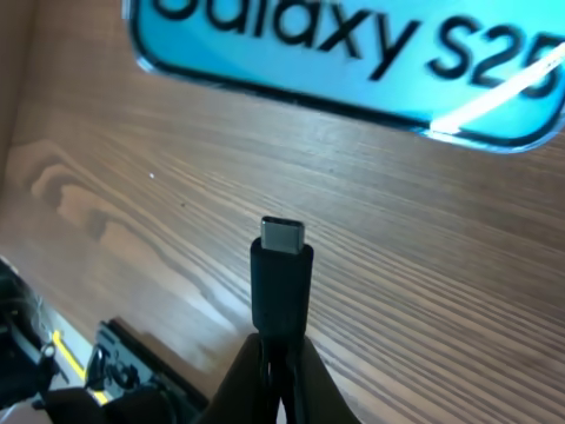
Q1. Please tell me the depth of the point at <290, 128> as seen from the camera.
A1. 370 mm

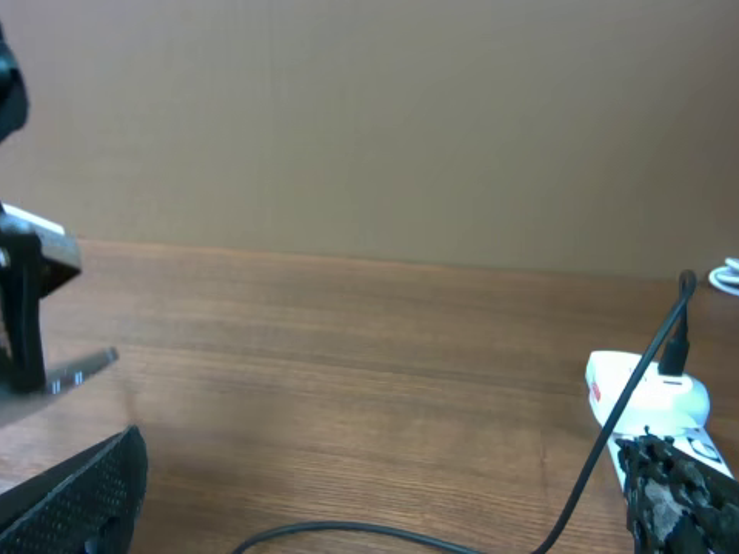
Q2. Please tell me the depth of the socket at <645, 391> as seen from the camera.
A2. 322 mm

